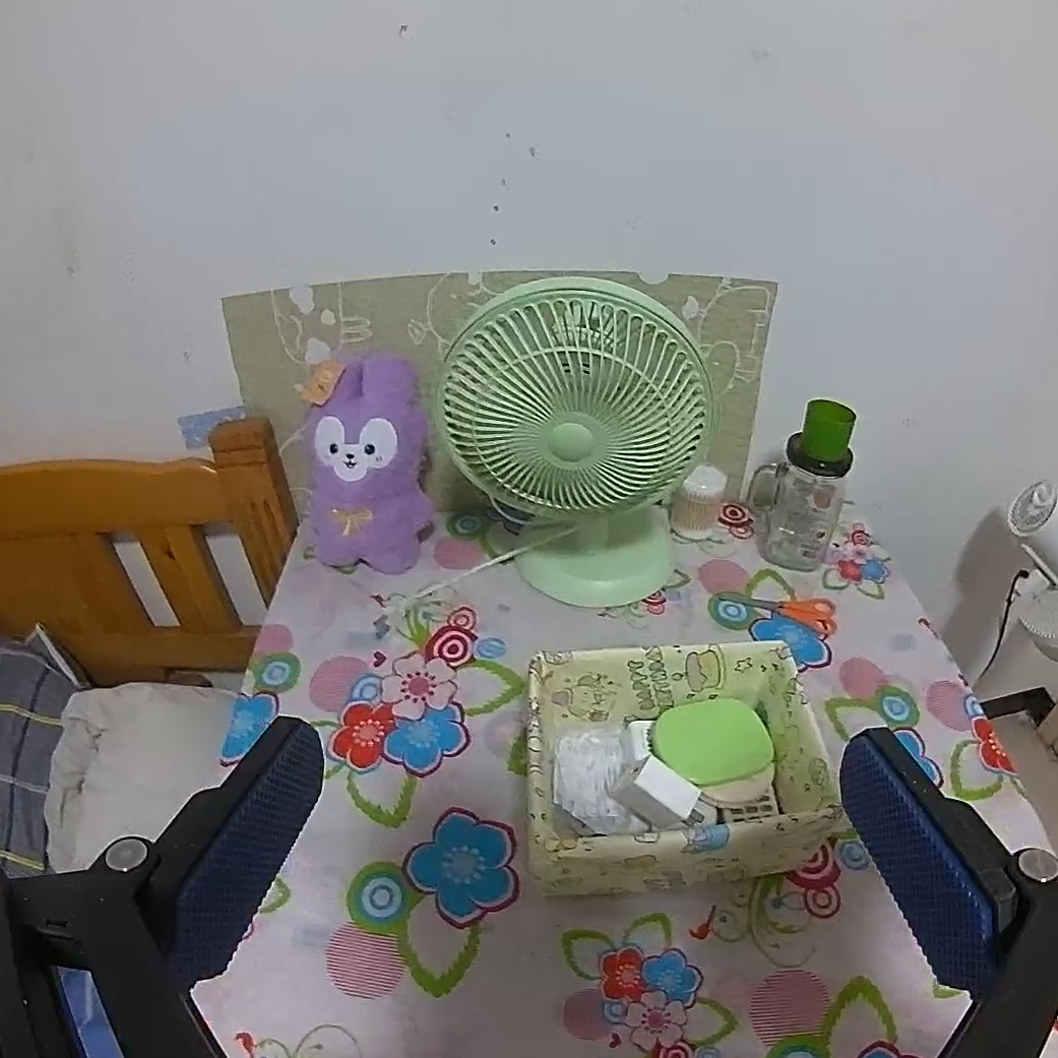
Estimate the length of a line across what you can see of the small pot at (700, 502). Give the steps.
True size: about 8.7 cm
Edges: (686, 538), (708, 466)
Apparent size = sqrt((708 - 686)^2 + (538 - 466)^2) = 75 px
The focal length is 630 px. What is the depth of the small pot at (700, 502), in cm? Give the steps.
Distance = focal length * true size / apparent size = 630 * 8.7 / 75 = 73.1 cm
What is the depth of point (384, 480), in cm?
60.2
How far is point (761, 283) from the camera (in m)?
0.608
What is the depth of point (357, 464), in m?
0.591
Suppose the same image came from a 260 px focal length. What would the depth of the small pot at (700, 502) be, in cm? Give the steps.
Distance = focal length * true size / apparent size = 260 * 8.7 / 75 = 30.2 cm
